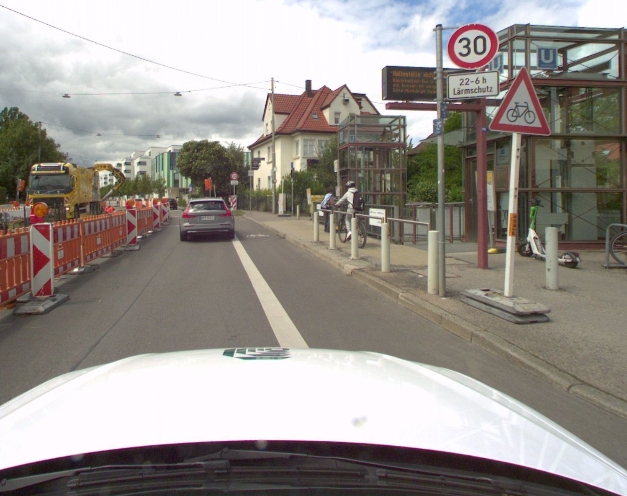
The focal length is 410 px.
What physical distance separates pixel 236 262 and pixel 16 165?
44047 mm

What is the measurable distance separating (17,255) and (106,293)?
1.39 m

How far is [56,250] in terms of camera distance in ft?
21.7

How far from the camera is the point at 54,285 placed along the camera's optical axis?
5.41 meters

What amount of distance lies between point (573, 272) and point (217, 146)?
36.0 metres

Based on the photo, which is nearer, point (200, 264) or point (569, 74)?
point (200, 264)

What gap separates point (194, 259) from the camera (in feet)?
30.9

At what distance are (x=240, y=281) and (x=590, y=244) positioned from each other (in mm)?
7928

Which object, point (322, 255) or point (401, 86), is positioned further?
point (322, 255)

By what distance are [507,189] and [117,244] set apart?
9904mm

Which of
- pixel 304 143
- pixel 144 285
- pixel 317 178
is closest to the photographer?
pixel 144 285

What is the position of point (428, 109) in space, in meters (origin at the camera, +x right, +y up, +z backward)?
(2.00, 2.44, -7.33)

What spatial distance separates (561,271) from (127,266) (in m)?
8.10

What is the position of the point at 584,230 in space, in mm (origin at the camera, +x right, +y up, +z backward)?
(6057, 472, -10386)

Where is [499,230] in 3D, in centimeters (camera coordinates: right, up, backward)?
(423, 47, -1026)

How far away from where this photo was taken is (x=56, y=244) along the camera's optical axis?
6.63 metres

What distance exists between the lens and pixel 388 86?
691cm

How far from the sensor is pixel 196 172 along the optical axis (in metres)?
38.2

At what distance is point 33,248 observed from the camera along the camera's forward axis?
18.6 ft

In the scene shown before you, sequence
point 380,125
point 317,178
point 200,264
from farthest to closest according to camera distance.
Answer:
point 317,178, point 380,125, point 200,264

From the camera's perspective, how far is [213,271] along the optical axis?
26.0 feet

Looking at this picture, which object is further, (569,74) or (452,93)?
(569,74)

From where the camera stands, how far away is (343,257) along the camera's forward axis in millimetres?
8749
